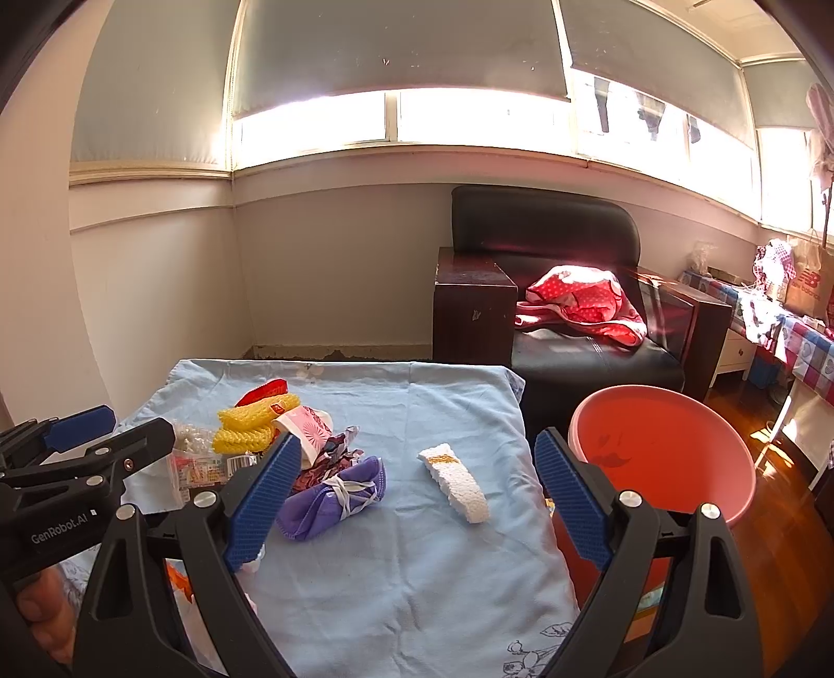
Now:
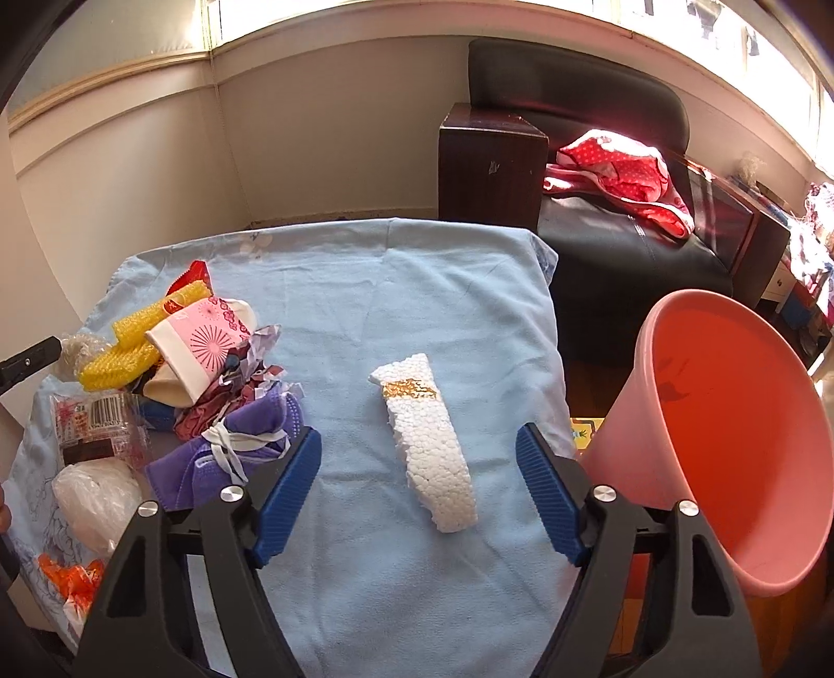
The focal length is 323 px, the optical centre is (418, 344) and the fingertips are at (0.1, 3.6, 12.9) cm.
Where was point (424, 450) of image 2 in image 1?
[457, 483]
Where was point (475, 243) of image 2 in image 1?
[468, 378]
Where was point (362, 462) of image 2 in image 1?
[419, 500]
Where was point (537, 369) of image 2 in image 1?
[513, 446]
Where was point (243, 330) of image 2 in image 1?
[327, 429]
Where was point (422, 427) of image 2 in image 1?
[454, 474]
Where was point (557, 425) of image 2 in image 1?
[528, 473]
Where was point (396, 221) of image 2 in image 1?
[414, 364]
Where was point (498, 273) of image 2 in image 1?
[485, 396]
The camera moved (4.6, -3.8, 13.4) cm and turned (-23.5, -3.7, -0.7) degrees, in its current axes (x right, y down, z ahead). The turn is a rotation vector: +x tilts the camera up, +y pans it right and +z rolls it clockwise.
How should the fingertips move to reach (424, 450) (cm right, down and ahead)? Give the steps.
In image 1: (457, 483)
Lens distortion: too large to triangulate
Estimated depth ≈ 13.4 cm
Right of the camera ≈ 0.3 cm
Down from the camera ≈ 4.6 cm
From the fingertips = (right, down, depth) − fingertips = (0.3, 4.6, 13.4) − (0.1, 3.6, 12.9) = (0.2, 1.0, 0.5) cm
Would closing now pinch that exact spot? maybe
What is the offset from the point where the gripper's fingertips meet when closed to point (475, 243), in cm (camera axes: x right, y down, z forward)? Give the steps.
In image 1: (468, 378)
Lens distortion: too large to triangulate
Estimated depth ≈ 27.2 cm
Right of the camera ≈ 5.0 cm
Down from the camera ≈ -8.9 cm
From the fingertips = (right, down, depth) − fingertips = (5.0, -8.9, 27.2) − (0.1, 3.6, 12.9) = (4.9, -12.5, 14.3) cm
Would closing now pinch that exact spot? no
